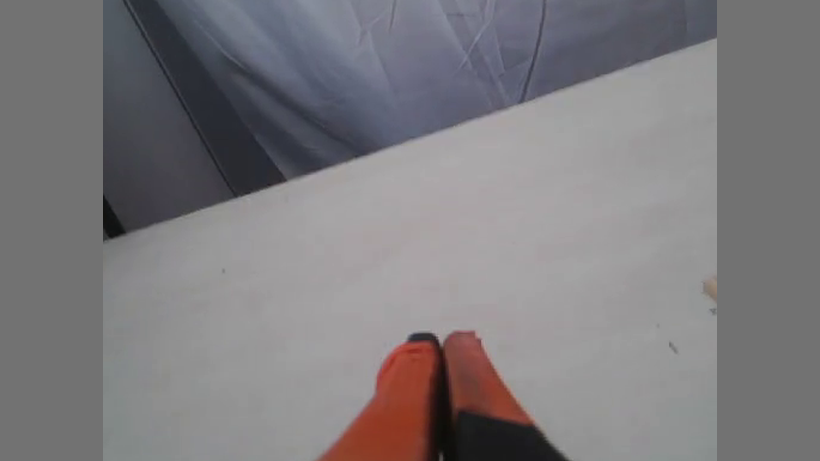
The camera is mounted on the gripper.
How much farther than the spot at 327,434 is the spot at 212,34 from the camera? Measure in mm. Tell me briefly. Just about 417 mm.
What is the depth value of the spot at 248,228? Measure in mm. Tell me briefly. It's 637 mm away.
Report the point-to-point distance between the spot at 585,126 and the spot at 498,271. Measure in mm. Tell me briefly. 227 mm or so.
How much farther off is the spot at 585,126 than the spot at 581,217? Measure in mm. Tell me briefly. 124 mm farther.
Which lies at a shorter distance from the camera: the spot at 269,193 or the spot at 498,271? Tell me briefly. The spot at 498,271 sits closer.
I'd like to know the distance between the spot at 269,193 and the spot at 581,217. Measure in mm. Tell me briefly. Roughly 381 mm in a straight line.
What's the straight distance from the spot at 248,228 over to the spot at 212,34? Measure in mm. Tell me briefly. 305 mm or so.
